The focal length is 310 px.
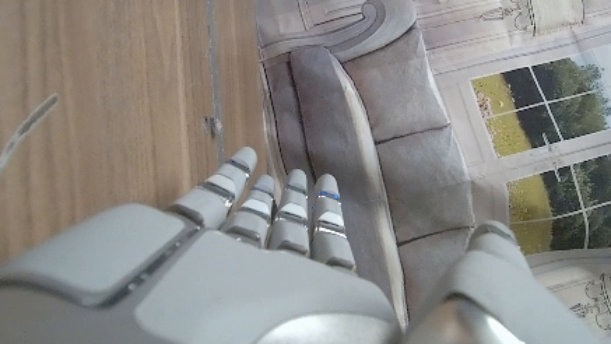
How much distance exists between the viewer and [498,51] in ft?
1.876

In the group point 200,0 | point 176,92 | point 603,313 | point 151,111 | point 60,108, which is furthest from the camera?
point 603,313

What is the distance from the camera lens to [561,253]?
0.531 metres

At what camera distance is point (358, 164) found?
1.823 feet

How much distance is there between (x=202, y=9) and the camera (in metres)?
0.319

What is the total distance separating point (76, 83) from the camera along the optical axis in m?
0.147

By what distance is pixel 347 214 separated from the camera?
578 mm

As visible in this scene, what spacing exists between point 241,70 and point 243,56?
37mm

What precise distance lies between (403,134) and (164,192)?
435 millimetres

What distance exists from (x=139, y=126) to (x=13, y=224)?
8.8cm

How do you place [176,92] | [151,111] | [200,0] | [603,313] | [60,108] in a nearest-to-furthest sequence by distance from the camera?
[60,108] → [151,111] → [176,92] → [200,0] → [603,313]

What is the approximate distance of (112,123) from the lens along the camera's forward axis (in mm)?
169

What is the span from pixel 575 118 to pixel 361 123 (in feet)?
1.339

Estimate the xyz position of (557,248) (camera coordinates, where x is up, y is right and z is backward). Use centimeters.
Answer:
(-13.4, 47.9, -52.7)

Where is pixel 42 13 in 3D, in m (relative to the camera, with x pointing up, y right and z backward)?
(0.056, -0.098, -0.135)

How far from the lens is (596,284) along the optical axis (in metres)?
0.532

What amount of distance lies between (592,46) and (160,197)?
78.6 cm

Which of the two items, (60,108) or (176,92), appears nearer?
(60,108)

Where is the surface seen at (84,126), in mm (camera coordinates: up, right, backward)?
(18, -94, -150)

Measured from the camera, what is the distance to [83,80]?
0.499 feet

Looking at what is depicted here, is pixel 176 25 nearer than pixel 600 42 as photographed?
Yes

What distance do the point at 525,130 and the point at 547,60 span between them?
0.498ft
